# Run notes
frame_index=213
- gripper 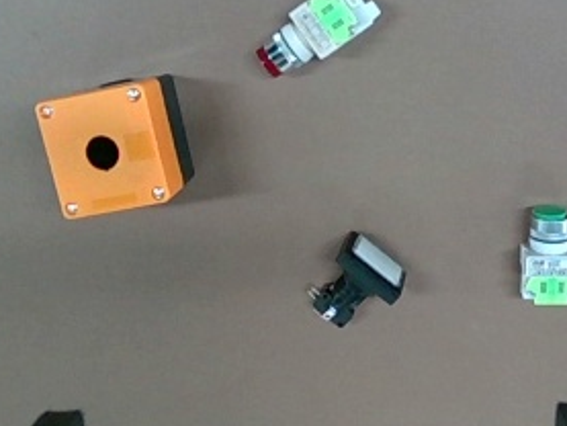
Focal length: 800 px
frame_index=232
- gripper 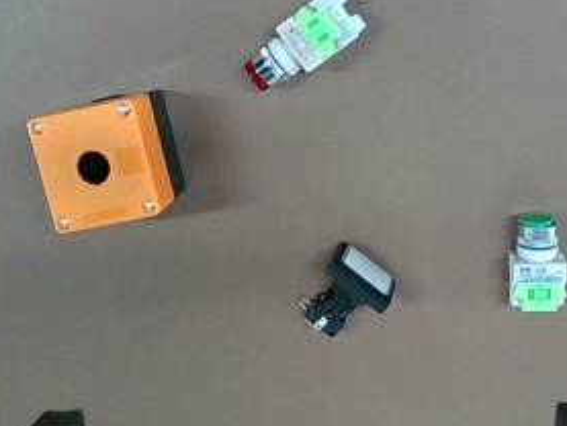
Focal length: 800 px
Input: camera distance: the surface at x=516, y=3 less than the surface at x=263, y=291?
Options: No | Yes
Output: Yes
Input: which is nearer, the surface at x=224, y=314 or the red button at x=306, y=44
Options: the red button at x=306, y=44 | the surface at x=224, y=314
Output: the red button at x=306, y=44
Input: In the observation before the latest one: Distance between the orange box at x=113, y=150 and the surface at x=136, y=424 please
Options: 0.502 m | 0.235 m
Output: 0.235 m
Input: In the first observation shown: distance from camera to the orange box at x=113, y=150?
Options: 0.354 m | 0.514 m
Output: 0.514 m
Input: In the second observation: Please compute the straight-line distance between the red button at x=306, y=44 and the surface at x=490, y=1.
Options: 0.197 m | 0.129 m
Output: 0.129 m
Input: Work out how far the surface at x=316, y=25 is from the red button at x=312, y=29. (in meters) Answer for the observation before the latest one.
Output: 0.004 m
